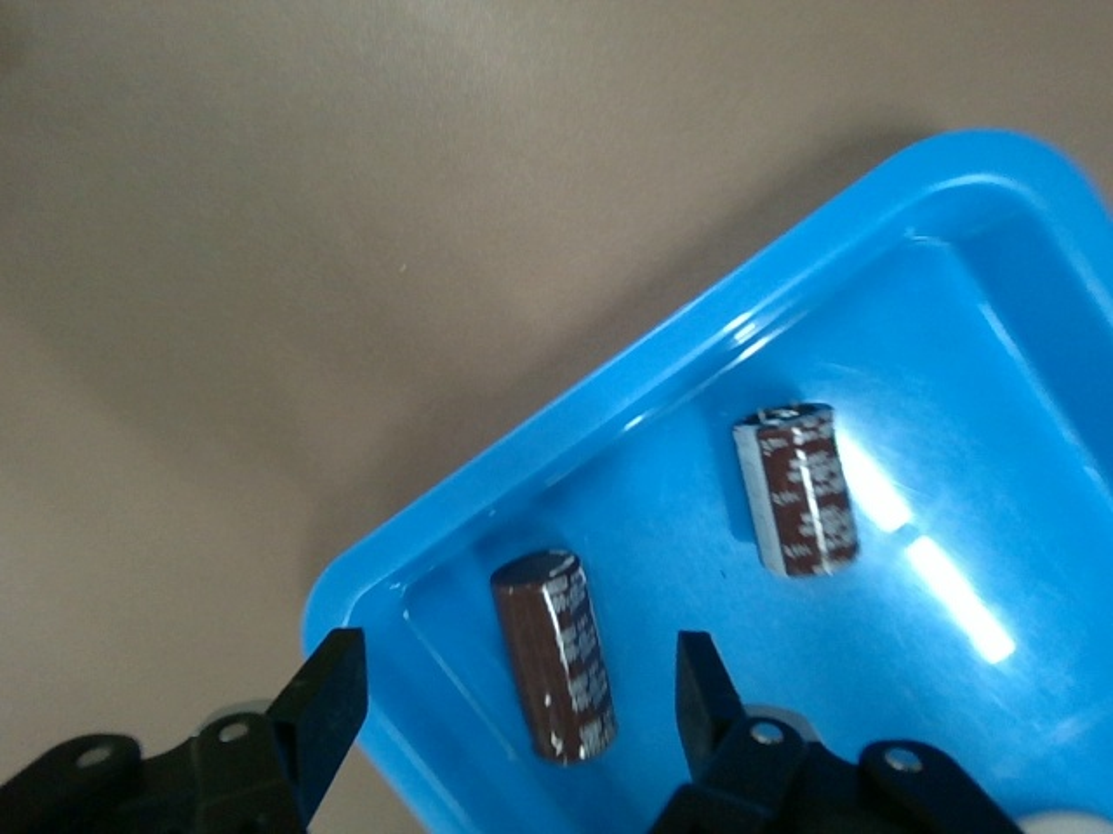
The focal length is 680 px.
- Determine the length of the dark cylindrical capacitor at pixel (543,600). In meters, please.
- Roughly 0.066 meters.
- Quick one: is the dark cylindrical capacitor at pixel (543,600) under 0.05 meters wide? True or false?
- True
- Please compute the straight-line distance between the tray at pixel (936,304) and the dark cylindrical capacitor at pixel (543,600). In meters, please.
- Around 0.151 meters.
